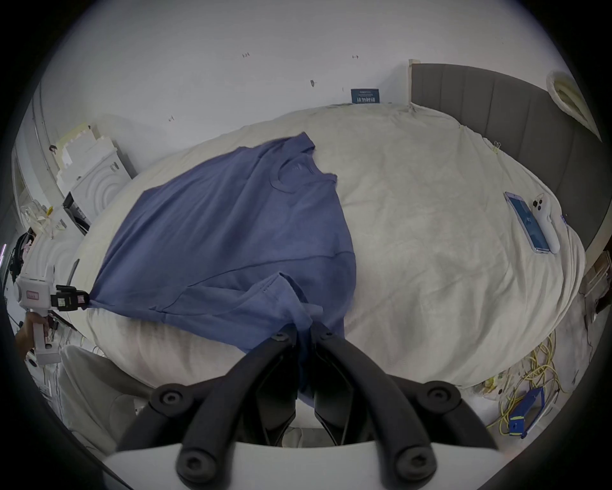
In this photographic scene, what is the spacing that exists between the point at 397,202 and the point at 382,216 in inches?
1.64

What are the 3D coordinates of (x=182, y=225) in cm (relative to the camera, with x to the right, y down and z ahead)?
(-25.0, -4.0, 30.9)

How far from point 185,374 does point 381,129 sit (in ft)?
2.29

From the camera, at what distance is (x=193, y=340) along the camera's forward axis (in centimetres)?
18.0

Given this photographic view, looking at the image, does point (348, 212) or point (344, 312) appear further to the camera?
point (348, 212)

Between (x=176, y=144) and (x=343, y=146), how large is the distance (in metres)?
1.31

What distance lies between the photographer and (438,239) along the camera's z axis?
0.20 meters

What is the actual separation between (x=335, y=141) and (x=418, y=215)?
317 millimetres

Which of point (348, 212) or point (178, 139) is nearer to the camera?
point (348, 212)

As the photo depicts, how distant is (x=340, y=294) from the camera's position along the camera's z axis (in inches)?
7.09

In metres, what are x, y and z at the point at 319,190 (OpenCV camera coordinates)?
(0.022, -0.092, 0.294)

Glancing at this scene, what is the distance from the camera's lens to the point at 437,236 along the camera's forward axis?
7.93 inches

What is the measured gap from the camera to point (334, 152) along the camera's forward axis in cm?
38.7

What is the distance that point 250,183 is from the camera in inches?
12.88

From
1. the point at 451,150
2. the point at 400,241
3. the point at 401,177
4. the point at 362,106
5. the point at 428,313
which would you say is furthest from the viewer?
the point at 362,106

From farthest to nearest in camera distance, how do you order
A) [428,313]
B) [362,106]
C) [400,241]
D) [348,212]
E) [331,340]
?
[362,106]
[348,212]
[400,241]
[428,313]
[331,340]

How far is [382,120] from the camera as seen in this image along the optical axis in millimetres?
520

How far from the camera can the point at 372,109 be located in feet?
2.21

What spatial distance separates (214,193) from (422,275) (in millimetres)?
399

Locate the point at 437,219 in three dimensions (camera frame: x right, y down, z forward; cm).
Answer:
(19.1, -3.9, 21.9)

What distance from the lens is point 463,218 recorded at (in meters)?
0.21

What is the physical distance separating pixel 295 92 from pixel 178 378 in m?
1.27

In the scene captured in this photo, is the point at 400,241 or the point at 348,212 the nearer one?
the point at 400,241
